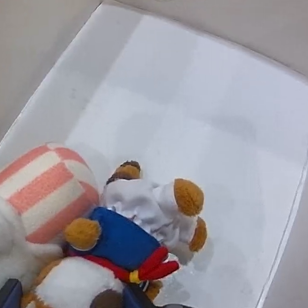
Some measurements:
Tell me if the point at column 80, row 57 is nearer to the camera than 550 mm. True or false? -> true
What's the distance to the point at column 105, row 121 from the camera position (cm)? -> about 22.8 cm
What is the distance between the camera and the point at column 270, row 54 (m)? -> about 0.255 m
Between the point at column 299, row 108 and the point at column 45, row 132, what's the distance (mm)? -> about 183 mm
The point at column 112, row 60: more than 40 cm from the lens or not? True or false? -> false
